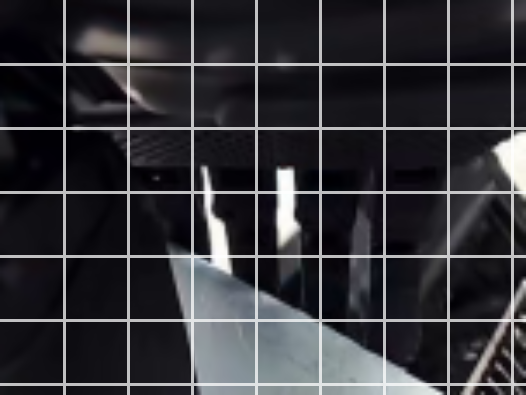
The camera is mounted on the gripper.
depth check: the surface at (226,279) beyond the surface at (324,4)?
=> yes
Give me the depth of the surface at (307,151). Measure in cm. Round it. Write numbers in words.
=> seven centimetres
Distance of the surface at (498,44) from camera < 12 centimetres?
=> yes
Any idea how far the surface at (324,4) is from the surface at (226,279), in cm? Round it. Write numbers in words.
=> seven centimetres
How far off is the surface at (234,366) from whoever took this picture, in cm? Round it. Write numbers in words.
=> ten centimetres
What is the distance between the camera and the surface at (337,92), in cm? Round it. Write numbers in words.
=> six centimetres
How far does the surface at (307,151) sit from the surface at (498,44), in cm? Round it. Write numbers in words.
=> three centimetres
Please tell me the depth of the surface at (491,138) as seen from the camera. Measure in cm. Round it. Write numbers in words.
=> seven centimetres
